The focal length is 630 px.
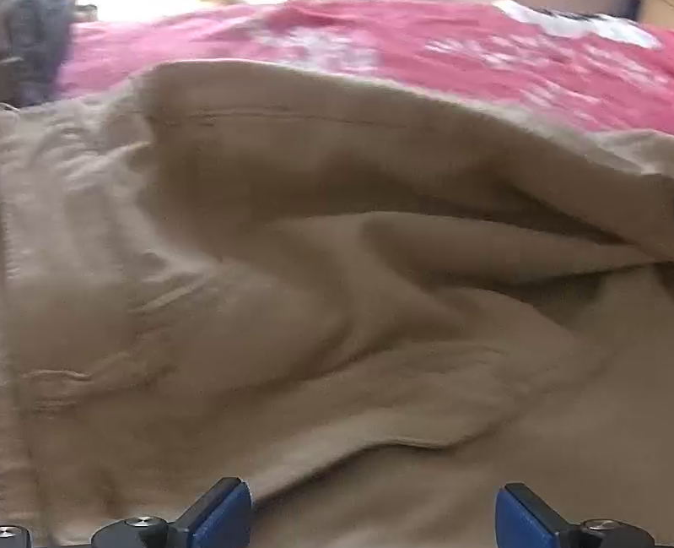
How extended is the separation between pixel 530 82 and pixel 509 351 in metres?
0.284

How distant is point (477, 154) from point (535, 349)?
0.076 m

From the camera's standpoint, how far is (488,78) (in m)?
0.428

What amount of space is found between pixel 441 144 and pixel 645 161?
0.276 ft

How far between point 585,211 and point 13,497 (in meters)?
0.229

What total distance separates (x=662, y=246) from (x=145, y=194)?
0.673ft

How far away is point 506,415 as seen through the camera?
206 mm

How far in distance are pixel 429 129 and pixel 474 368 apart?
0.295 ft

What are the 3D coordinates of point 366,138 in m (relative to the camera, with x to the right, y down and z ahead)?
(0.011, -0.051, 0.235)

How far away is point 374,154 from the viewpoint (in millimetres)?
236

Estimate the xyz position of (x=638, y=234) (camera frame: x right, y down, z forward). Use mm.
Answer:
(122, -18, 236)

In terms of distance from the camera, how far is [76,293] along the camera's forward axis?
19.4cm

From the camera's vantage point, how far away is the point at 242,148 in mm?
237

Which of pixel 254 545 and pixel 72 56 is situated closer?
pixel 254 545

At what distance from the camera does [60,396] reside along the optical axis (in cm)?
18.7

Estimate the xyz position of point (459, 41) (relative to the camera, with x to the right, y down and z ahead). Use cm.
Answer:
(9.5, -18.8, 47.8)

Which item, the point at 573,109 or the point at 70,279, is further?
the point at 573,109

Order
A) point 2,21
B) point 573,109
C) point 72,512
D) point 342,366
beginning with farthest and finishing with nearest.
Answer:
1. point 573,109
2. point 2,21
3. point 342,366
4. point 72,512

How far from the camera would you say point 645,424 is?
206mm

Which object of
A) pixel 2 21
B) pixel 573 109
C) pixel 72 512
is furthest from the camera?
pixel 573 109

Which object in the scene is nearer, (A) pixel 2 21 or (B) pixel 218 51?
(A) pixel 2 21

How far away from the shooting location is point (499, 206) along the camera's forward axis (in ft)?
0.801

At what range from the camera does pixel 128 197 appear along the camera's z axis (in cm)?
22.1
